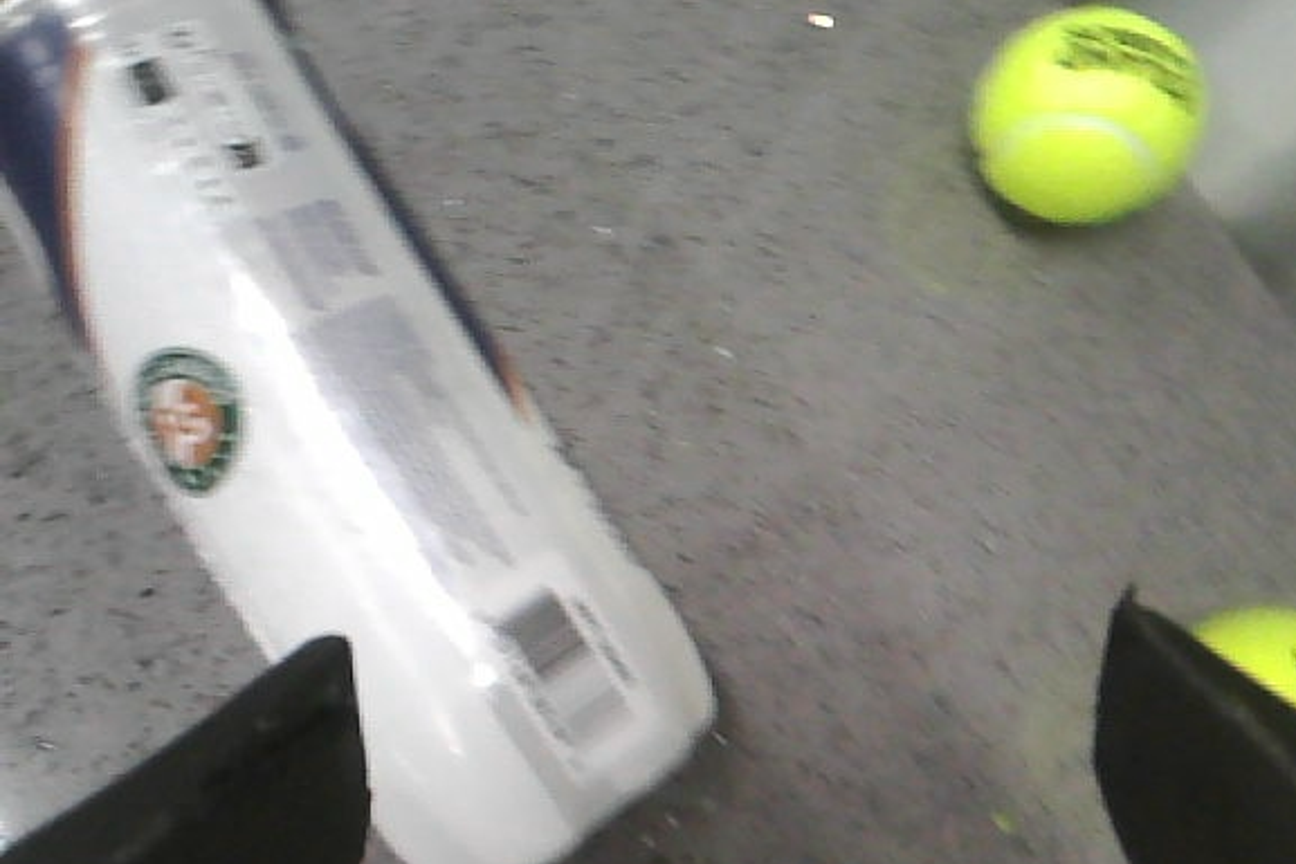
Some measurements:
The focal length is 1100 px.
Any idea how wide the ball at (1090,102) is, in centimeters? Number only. 6.8
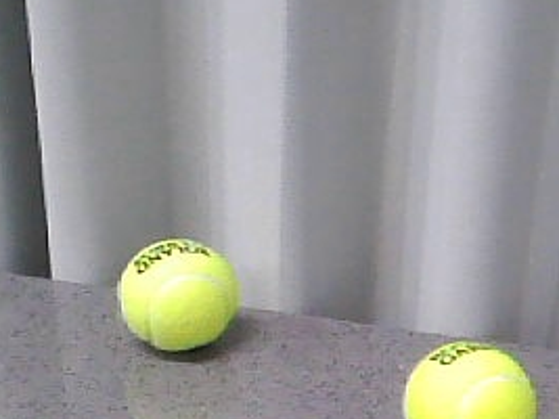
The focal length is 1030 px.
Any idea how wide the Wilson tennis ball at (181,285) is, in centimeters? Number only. 6.8
